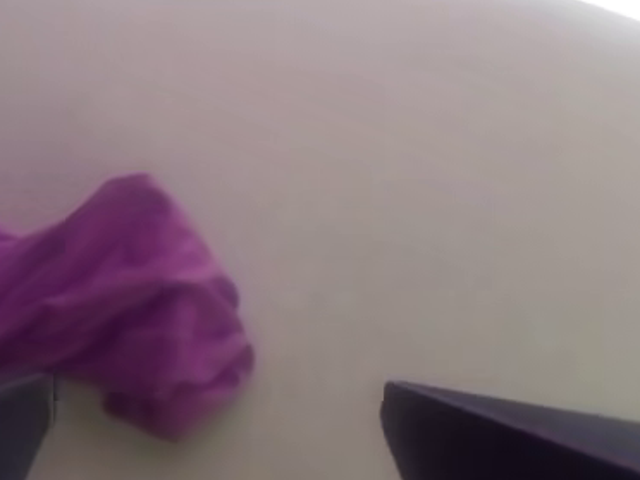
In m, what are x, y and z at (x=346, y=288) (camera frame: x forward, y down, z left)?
(0.340, 0.028, -0.016)

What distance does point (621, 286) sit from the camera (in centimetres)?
34.8

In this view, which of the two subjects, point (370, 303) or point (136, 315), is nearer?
point (136, 315)

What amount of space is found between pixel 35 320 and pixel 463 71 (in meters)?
0.345

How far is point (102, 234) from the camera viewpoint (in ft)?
0.939

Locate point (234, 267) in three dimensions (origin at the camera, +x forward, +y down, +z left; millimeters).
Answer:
(342, 16, 49)

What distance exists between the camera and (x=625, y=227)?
370 millimetres

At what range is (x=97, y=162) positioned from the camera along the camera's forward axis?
37.6cm

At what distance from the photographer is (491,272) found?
1.143 ft

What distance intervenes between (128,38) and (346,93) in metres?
0.183

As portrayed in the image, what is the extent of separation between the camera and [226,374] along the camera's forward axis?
29.3cm

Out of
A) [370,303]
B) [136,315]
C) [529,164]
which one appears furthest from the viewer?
[529,164]

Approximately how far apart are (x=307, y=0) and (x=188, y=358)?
1.058 feet

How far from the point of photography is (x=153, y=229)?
0.291m

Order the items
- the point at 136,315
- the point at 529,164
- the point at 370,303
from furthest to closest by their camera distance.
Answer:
1. the point at 529,164
2. the point at 370,303
3. the point at 136,315

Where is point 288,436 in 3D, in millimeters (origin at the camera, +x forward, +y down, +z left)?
(296, 102, 15)

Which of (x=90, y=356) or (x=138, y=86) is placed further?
(x=138, y=86)

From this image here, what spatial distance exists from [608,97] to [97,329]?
411 mm

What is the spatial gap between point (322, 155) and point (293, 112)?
4.2cm

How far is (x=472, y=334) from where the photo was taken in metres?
0.329

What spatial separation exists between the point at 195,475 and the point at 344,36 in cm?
33.3

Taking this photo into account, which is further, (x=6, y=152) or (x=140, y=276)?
(x=6, y=152)

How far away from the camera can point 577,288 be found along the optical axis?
1.136 feet
